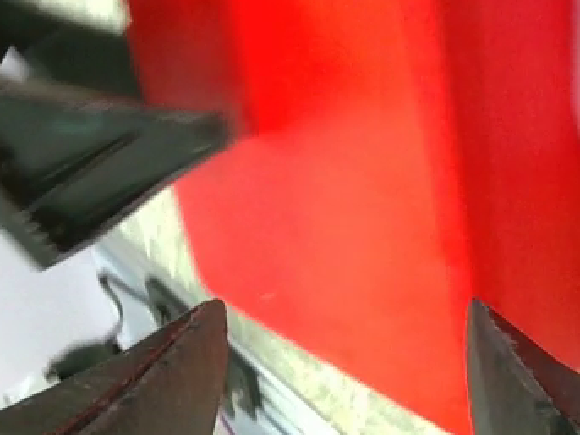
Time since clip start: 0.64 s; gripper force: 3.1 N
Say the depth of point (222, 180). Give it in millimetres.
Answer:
Close to 298 millimetres.
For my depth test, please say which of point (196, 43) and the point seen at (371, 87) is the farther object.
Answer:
I think point (196, 43).
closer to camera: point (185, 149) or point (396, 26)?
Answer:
Pretty sure it's point (396, 26).
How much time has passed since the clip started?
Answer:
0.64 s
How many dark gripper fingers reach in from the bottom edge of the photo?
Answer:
There are two gripper fingers.
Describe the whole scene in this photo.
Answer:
A large, blurry bright red surface fills much of the view, with a darker red area on the right. A dark, blurry object with pointed parts is at the upper left, and a speckled pale surface, a white area and a black cable-like shape are visible toward the lower left. Two dark gripper fingers reach in from the bottom edge.
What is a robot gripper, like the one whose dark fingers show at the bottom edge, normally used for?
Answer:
It is normally used for grasping and holding objects so they can be moved.
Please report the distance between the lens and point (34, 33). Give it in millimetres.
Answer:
323 millimetres.
